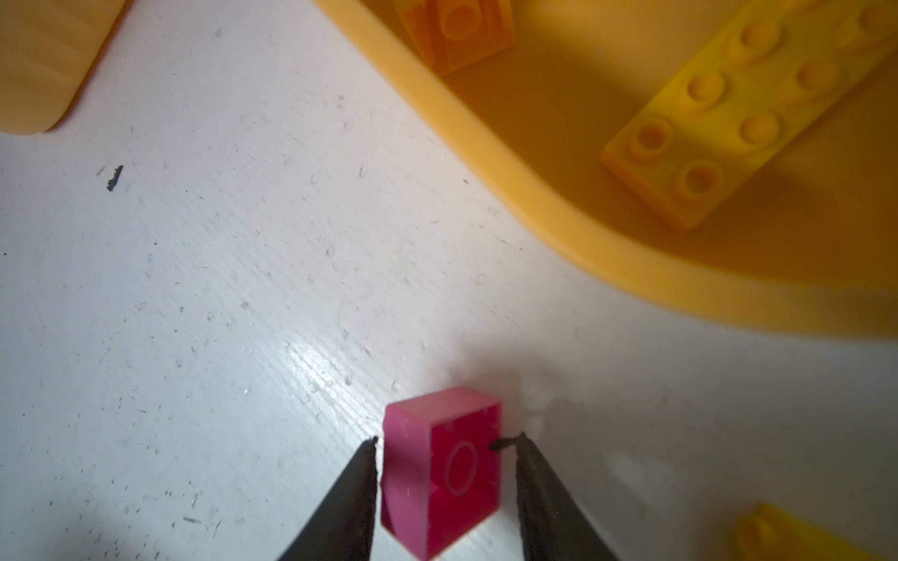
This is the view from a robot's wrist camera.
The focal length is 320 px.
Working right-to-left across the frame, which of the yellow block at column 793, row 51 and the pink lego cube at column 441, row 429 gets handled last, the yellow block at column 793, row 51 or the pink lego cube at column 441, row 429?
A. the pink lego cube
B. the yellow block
A.
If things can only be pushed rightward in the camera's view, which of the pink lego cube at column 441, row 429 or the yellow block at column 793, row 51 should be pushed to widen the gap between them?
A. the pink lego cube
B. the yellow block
B.
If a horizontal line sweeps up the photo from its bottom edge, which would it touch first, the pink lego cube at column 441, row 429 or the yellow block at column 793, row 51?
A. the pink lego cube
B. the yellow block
A.
